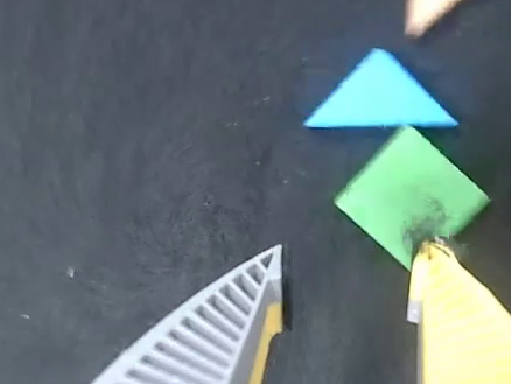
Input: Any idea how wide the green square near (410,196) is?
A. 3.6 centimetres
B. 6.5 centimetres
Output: A.
